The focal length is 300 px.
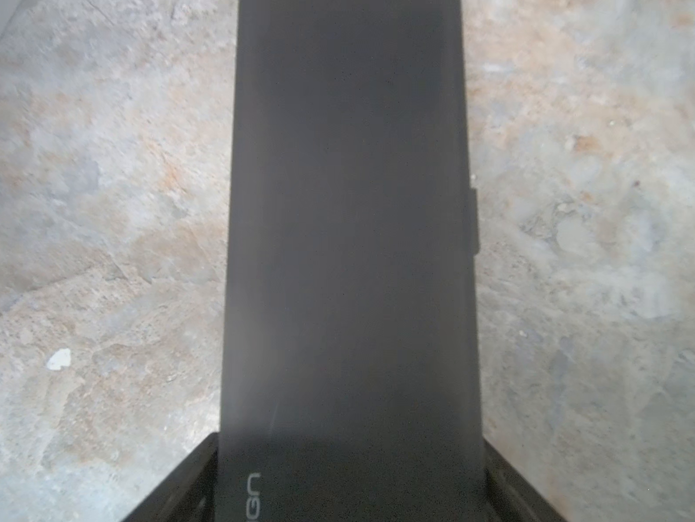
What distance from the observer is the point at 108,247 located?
11.5 centimetres

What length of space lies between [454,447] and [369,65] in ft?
0.341

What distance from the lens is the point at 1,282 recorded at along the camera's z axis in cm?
11.5

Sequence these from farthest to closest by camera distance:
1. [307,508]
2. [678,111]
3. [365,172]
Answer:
1. [678,111]
2. [365,172]
3. [307,508]

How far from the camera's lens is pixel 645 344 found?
100 mm

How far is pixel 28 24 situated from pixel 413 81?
0.565 ft

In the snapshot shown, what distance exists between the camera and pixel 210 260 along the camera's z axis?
0.112m

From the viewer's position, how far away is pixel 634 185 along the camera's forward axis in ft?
0.355

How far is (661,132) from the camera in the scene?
111 millimetres

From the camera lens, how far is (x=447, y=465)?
0.071 metres

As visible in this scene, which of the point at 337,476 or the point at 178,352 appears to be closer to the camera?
the point at 337,476

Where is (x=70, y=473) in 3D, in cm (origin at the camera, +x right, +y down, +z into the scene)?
(-10.0, 7.1, 10.3)

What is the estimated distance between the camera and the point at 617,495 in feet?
0.307

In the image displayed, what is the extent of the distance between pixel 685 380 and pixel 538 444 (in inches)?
2.07

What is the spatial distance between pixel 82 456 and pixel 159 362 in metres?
0.041

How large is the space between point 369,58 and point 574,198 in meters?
0.086

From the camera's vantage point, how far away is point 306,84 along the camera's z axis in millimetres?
94

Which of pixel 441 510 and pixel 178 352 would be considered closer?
pixel 441 510

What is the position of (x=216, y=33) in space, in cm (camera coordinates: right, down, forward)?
(-5.5, -8.9, 12.7)

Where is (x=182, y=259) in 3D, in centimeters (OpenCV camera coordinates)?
(-6.3, 0.0, 11.3)

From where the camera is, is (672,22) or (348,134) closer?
(348,134)

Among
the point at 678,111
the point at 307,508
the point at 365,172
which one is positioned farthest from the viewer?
the point at 678,111

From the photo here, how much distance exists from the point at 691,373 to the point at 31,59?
279mm
